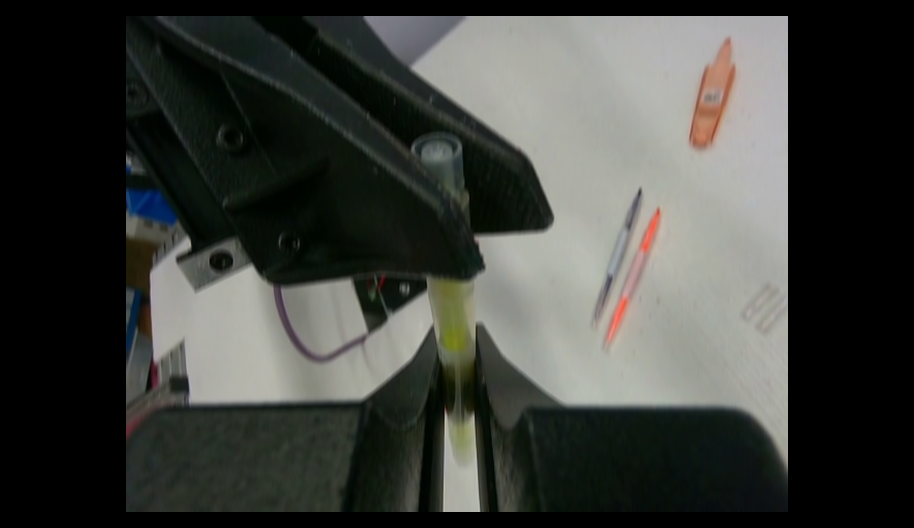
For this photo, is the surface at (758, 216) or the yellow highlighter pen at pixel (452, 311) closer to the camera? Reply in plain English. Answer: The yellow highlighter pen at pixel (452, 311), I think.
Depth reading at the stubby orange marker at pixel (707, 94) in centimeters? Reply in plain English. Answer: Close to 38.4 centimeters.
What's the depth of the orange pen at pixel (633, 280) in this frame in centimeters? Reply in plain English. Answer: Its depth is about 38.3 centimeters.
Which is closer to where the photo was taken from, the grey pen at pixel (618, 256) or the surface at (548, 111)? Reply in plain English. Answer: The closer one is the grey pen at pixel (618, 256).
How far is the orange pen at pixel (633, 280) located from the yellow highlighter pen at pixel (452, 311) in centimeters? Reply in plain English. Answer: It comes to 32.8 centimeters.
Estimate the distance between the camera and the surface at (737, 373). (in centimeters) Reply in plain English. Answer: About 33.0 centimeters from the camera.
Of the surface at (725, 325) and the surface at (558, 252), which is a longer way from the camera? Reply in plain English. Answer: My answer is the surface at (558, 252).
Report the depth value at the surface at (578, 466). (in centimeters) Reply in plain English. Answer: I'd say 3.2 centimeters.
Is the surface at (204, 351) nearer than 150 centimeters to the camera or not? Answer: yes
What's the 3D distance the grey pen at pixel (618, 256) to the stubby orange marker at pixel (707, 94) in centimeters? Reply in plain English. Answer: About 17.6 centimeters apart.
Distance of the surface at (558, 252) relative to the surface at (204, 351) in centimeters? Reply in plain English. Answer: Somewhere around 61.8 centimeters.
